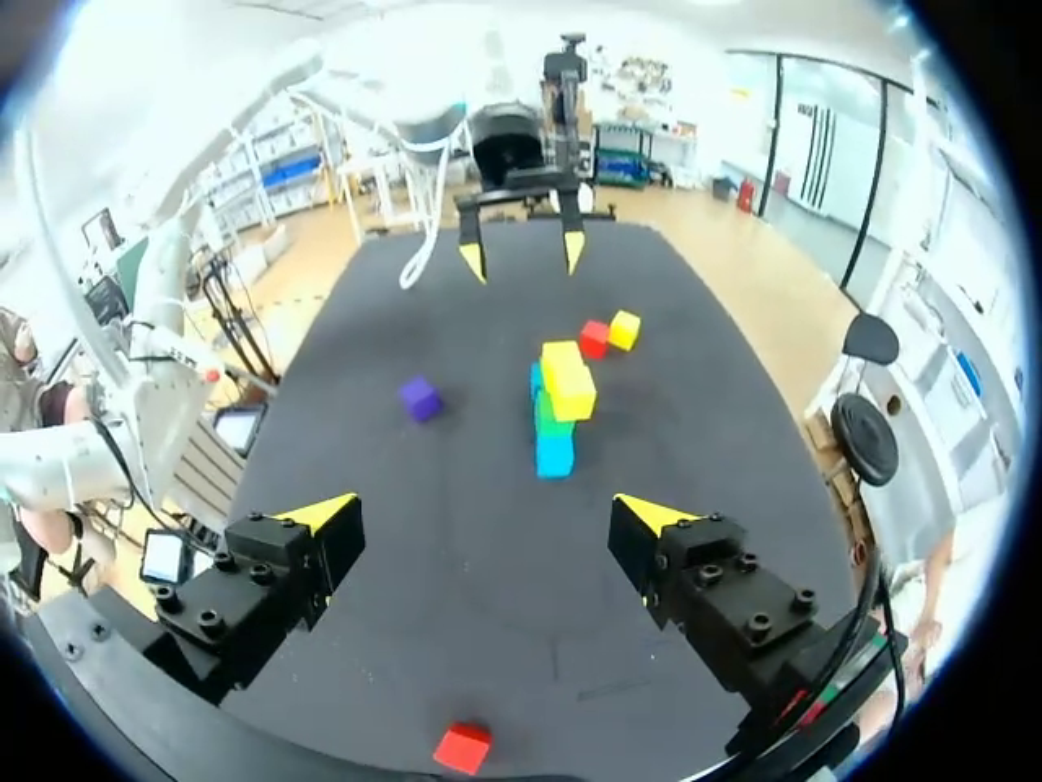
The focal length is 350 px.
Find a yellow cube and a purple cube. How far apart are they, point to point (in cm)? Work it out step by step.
Yellow cube: pixel (624, 329), depth: about 40.6 cm
Purple cube: pixel (420, 399), depth: about 34.0 cm
Offset in the image plane: about 24.8 cm
Depth offset = 40.6 - 34.0 = 6.6 cm
Total distance = sqrt(offset in the image plane^2 + depth offset^2) = sqrt(24.8^2 + 6.6^2) = 25.7 cm
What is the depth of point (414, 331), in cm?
46.3
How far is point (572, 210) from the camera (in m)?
0.318
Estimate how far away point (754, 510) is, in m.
0.252
